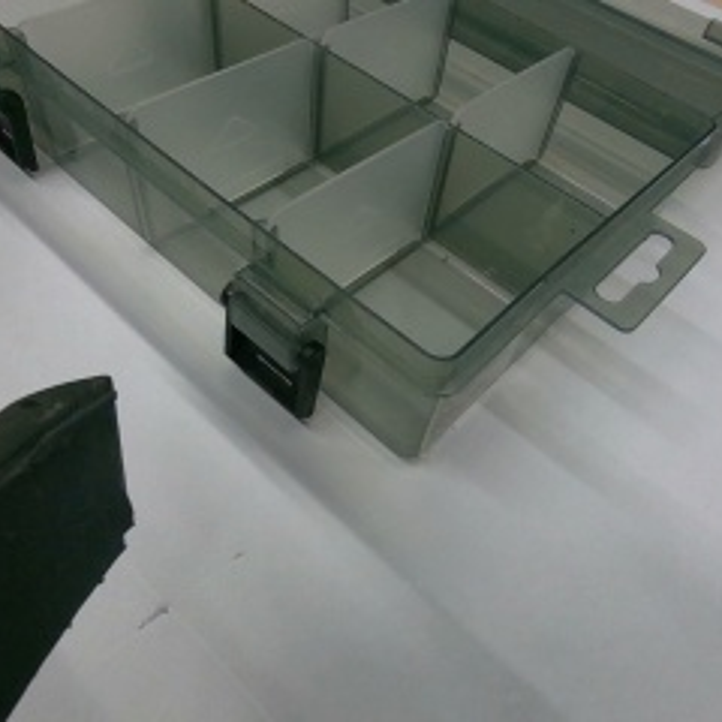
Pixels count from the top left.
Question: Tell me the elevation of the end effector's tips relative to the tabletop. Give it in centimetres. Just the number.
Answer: 4.4

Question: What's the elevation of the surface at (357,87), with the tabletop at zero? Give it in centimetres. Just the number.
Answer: 3.5

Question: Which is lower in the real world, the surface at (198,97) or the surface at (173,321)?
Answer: surface at (173,321)

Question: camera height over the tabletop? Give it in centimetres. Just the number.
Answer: 13.6

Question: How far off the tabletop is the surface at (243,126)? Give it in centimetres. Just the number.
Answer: 2.4

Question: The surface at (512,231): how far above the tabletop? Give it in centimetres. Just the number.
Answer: 2.1

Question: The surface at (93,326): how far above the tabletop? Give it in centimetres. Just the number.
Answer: 0.0

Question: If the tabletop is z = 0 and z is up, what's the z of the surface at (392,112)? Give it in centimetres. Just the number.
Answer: 3.4

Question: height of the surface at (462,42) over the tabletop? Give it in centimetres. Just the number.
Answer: 2.4

